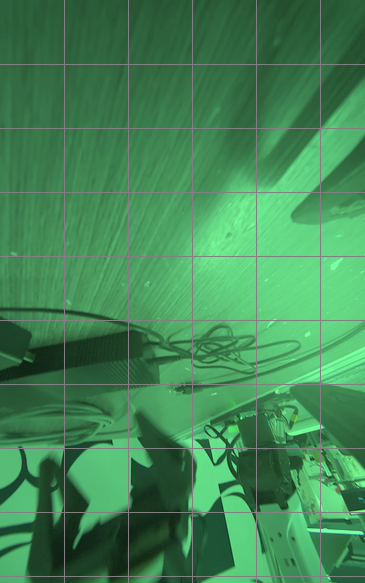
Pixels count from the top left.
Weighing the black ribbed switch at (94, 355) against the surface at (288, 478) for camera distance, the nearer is the black ribbed switch at (94, 355).
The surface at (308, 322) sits 21.4 cm from the camera.
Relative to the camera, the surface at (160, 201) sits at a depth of 10.2 cm.
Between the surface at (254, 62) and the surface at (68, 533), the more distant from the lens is the surface at (68, 533).
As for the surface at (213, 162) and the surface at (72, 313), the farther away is the surface at (72, 313).
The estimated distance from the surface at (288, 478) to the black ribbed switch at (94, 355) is 39.3 cm.
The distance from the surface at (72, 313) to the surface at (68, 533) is 21.4 cm.
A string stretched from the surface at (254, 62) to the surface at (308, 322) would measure 20.2 cm.
